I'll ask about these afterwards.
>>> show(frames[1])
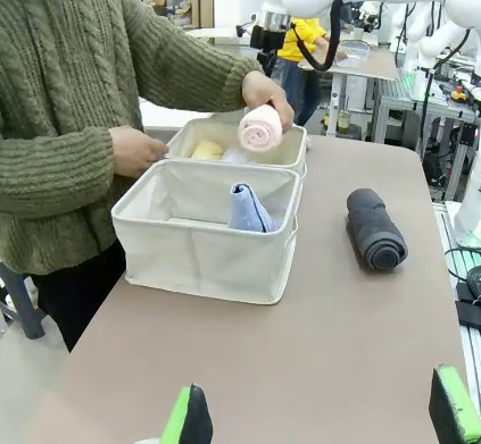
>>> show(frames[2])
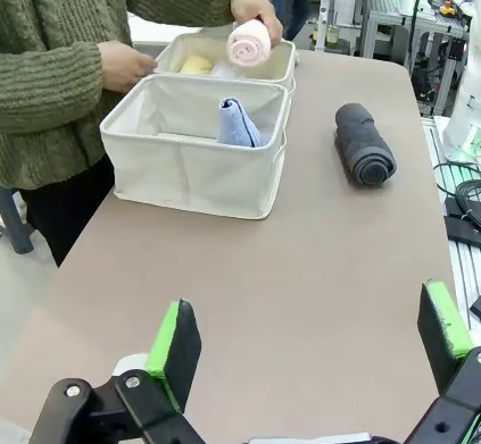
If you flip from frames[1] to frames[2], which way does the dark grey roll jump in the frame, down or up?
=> Up
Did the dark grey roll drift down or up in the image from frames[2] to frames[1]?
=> Down
